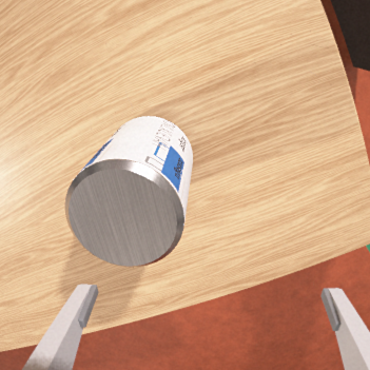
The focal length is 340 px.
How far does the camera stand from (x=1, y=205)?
0.33m

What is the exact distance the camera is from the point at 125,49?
258 mm

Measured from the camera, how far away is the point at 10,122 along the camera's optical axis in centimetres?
28.9

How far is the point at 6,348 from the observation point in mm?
442

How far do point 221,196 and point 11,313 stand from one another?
13.10 inches

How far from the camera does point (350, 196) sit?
297 millimetres

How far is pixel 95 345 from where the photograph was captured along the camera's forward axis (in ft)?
5.62

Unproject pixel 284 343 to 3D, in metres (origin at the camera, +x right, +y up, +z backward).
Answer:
(0.520, -0.836, -1.611)

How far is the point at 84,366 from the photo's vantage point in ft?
5.97

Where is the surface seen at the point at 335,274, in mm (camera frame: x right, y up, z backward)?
(683, -401, -1397)

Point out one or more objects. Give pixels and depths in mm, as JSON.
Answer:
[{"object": "can", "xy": [133, 194], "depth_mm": 188}]

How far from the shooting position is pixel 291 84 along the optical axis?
260 mm
